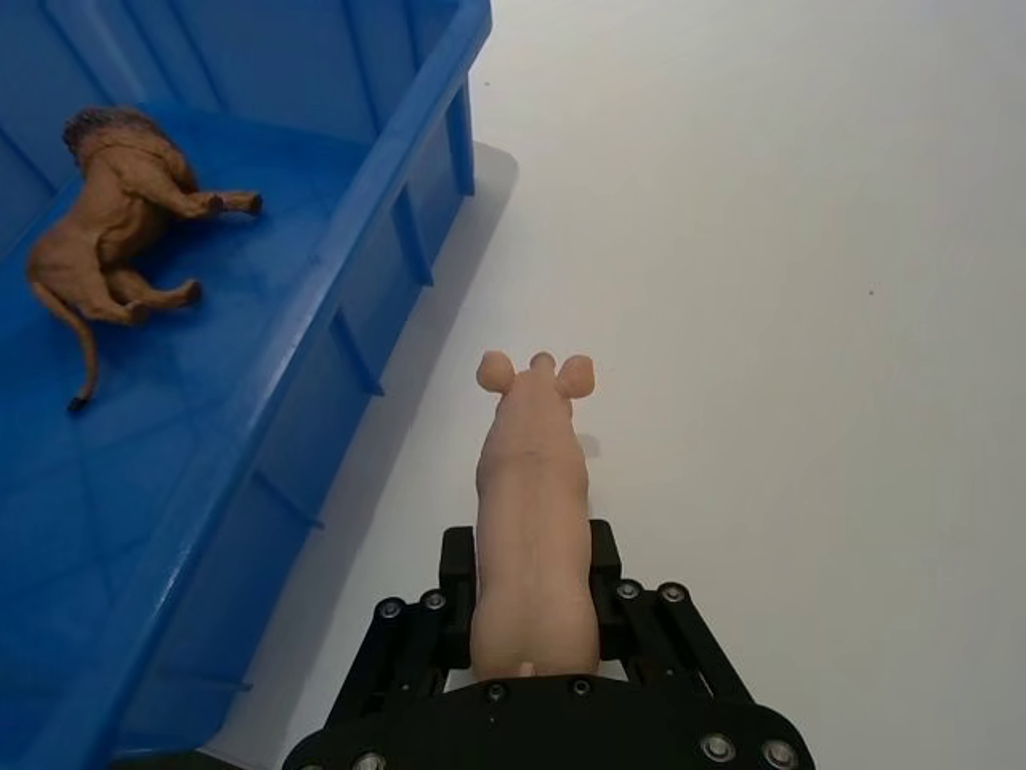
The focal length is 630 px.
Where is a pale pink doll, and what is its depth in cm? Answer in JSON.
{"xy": [533, 514], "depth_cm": 15.0}
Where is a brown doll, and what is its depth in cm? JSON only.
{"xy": [122, 215], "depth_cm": 21.5}
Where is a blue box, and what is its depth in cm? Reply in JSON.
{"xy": [329, 273], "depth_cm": 15.2}
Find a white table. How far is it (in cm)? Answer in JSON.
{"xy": [770, 243], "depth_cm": 24.4}
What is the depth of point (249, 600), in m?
0.16
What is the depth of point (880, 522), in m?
0.19
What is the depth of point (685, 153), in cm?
26.7
